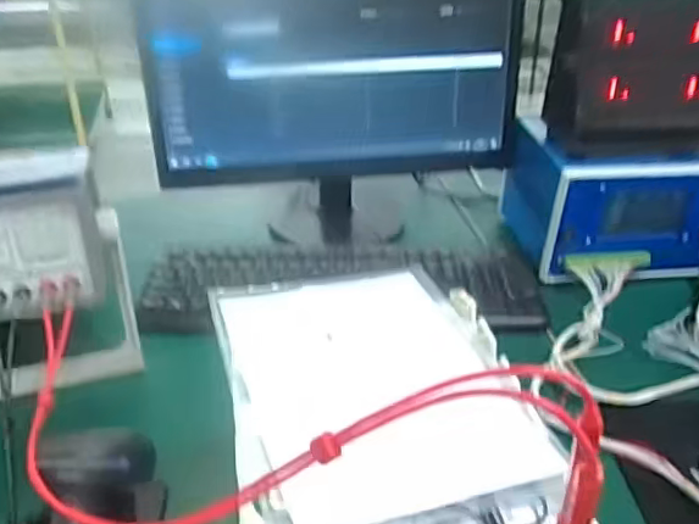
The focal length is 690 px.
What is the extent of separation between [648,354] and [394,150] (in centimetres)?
37.7

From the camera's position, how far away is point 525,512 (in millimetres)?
356

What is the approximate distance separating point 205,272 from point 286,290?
304mm

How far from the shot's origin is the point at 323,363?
433 mm

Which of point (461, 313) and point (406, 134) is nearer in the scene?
point (461, 313)

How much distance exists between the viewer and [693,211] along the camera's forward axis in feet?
2.48

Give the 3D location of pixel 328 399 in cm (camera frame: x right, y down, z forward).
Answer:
(-1.2, 8.2, 40.8)

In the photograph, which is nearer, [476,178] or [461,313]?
[461,313]

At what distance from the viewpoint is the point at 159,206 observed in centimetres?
99.4

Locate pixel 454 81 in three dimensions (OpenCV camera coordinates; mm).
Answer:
(124, -214, 831)

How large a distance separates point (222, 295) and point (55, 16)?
2.35 metres

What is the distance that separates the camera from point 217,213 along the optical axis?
38.87 inches

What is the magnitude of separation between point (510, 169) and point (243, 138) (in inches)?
13.11

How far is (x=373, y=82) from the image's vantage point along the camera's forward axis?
0.82 meters

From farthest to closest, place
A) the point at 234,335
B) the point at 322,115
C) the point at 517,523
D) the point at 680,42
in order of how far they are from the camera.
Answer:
the point at 322,115 > the point at 680,42 > the point at 234,335 > the point at 517,523

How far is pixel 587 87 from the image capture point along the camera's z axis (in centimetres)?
71.5

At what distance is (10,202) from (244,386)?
0.28m

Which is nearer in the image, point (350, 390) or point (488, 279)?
point (350, 390)

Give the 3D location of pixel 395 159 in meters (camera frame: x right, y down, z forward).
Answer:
(0.058, -0.128, 0.869)

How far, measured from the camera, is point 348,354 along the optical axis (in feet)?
1.44

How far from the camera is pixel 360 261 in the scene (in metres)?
0.80

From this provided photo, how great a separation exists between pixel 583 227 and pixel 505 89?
0.20 metres

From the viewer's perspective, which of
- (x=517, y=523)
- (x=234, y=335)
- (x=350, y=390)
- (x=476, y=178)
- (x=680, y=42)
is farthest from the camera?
(x=476, y=178)
